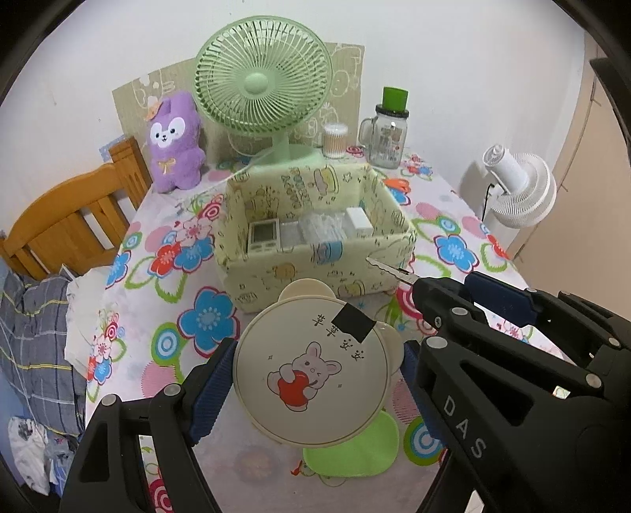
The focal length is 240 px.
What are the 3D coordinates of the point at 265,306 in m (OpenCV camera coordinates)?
(-0.060, 0.034, 0.266)

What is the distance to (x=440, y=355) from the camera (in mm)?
64

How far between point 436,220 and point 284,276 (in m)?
0.310

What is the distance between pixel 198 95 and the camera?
0.266 metres

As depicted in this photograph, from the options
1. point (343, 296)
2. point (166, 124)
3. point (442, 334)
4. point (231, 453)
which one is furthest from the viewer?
point (166, 124)

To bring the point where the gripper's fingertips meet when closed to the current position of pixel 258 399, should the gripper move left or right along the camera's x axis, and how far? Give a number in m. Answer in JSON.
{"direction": "left", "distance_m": 0.027}

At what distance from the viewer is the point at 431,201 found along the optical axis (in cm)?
42.8

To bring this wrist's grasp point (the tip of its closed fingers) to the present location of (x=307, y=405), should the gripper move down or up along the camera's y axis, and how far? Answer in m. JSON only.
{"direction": "down", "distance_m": 0.023}

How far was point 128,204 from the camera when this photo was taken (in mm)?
516

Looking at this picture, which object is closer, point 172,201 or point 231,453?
point 231,453

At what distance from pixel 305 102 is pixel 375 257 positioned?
0.266 meters

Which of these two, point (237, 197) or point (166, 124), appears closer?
point (237, 197)

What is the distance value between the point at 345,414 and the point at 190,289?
280 mm

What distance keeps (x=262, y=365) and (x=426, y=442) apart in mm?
207

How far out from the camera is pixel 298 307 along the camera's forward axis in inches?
4.56

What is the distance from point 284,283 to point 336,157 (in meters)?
0.410

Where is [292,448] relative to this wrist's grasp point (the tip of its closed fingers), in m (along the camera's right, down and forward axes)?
(-0.025, 0.132, 0.060)

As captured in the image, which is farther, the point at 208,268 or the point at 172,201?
the point at 172,201

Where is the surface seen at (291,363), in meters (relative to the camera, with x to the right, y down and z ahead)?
(-0.012, 0.040, 0.104)

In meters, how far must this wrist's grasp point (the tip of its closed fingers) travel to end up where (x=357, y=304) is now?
0.164

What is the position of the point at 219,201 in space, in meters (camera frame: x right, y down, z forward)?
(-0.188, -0.143, 0.419)

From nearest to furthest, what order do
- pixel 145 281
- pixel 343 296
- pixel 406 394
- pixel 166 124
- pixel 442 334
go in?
pixel 442 334
pixel 406 394
pixel 343 296
pixel 145 281
pixel 166 124

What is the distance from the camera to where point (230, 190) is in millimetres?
276

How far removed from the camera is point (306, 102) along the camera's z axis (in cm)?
30.1

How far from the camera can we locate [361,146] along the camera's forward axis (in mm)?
573

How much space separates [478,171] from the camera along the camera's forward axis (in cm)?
71.4

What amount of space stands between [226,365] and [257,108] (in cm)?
35.0
